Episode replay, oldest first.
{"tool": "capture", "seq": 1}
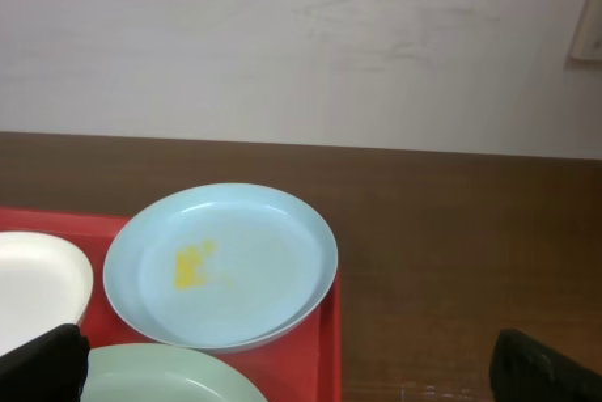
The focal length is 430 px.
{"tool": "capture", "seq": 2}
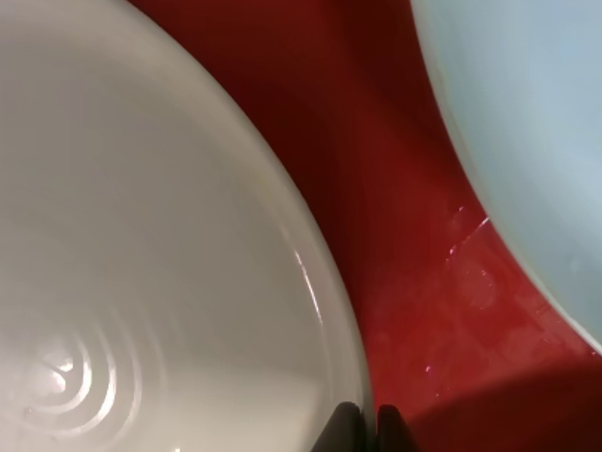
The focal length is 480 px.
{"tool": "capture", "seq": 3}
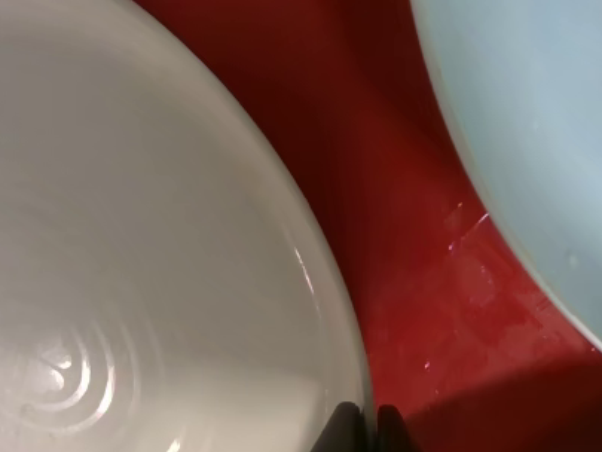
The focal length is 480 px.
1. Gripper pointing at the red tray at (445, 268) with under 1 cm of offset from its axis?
no
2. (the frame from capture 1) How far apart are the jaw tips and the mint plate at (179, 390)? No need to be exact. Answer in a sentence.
The mint plate at (179, 390) is 20 cm away.
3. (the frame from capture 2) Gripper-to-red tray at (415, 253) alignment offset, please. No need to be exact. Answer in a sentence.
It needs 1 cm right and 3 cm up.
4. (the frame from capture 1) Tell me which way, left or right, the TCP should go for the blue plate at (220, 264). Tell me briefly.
Looks like left.
